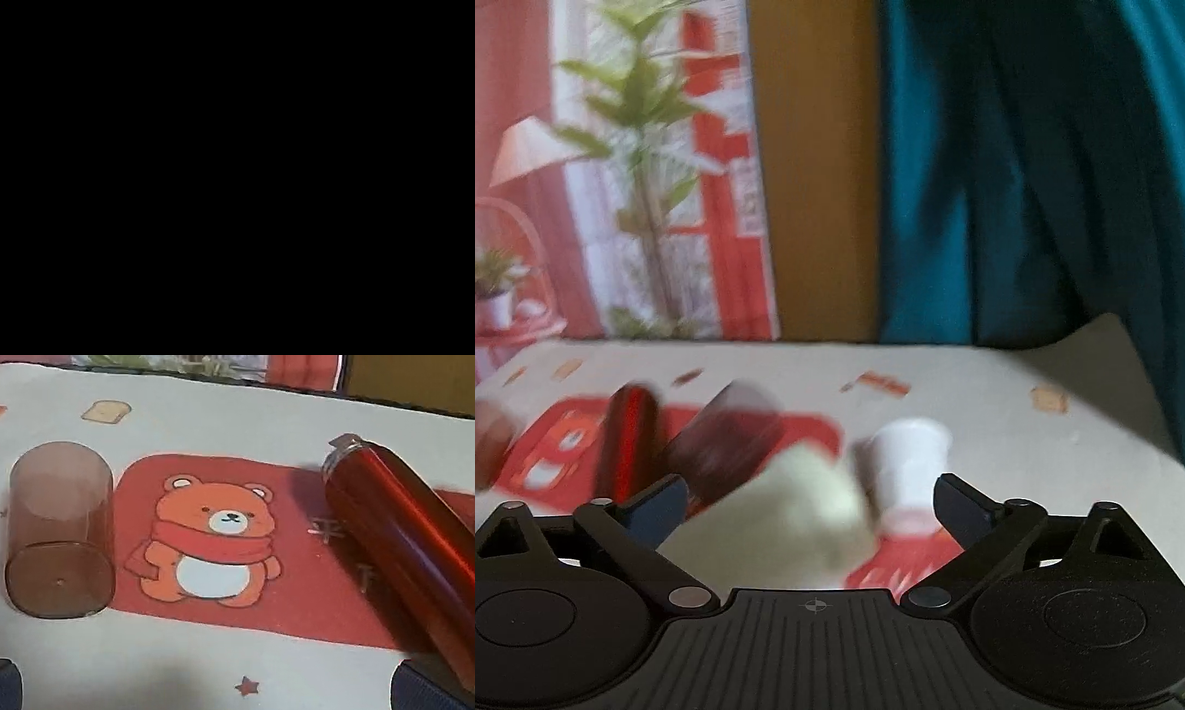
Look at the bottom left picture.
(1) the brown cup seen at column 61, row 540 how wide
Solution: 6.1 centimeters
